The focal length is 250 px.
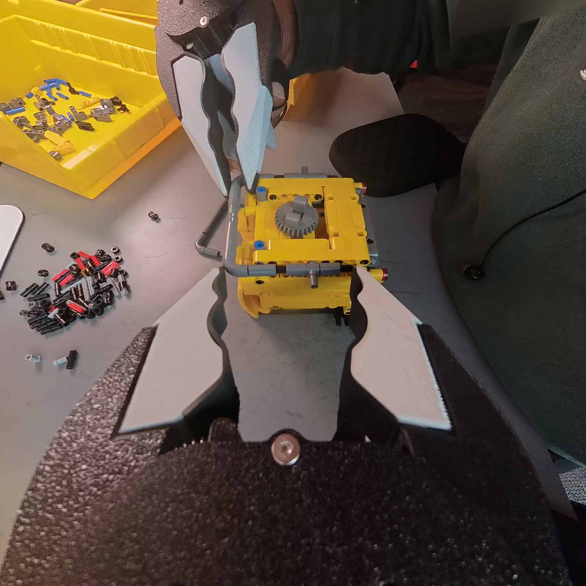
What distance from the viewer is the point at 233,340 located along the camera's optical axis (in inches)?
9.07

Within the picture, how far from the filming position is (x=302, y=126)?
1.259 feet

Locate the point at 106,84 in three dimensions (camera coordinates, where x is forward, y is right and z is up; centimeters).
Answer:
(38.4, -29.2, 32.7)

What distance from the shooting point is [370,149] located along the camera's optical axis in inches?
12.93

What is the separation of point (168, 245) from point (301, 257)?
0.20 m

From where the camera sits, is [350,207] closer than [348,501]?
No

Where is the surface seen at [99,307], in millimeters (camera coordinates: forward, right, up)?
(237, -187, -14)

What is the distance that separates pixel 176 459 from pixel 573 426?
259mm

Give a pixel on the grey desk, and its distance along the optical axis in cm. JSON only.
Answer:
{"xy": [164, 247], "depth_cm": 27.6}

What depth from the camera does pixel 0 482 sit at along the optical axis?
7.01 inches

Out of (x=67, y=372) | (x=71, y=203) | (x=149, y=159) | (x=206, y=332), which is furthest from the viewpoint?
(x=149, y=159)

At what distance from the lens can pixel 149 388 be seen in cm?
6.8

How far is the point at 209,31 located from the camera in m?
0.17

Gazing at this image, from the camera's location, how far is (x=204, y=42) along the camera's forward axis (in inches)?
6.88

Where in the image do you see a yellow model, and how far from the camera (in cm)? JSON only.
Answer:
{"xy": [304, 241], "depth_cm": 15.3}

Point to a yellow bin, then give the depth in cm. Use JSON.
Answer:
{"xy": [79, 104], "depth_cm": 38.9}

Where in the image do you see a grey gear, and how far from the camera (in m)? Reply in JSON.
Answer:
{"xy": [296, 218], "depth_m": 0.154}

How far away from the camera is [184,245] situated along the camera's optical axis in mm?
278

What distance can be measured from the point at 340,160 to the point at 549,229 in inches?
9.22

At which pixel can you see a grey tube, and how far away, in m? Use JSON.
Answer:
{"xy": [233, 228], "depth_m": 0.156}

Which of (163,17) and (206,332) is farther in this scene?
(163,17)

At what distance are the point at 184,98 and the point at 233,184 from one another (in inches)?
2.77
